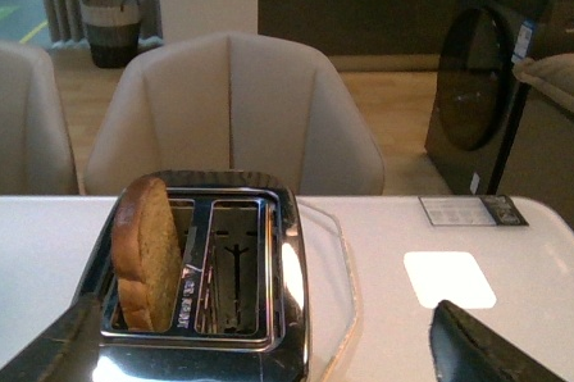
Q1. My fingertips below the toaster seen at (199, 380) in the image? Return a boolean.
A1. False

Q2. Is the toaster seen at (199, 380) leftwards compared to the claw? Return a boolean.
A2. True

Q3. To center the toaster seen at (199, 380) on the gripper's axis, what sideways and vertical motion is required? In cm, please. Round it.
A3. Left by 2 centimetres, then down by 15 centimetres

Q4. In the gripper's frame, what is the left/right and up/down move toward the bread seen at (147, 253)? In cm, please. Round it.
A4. Left by 6 centimetres, then down by 13 centimetres

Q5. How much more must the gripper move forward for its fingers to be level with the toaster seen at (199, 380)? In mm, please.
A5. 110 millimetres

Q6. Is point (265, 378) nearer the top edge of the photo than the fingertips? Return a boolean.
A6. False

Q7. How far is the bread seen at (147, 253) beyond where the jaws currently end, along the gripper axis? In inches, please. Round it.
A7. 8 inches

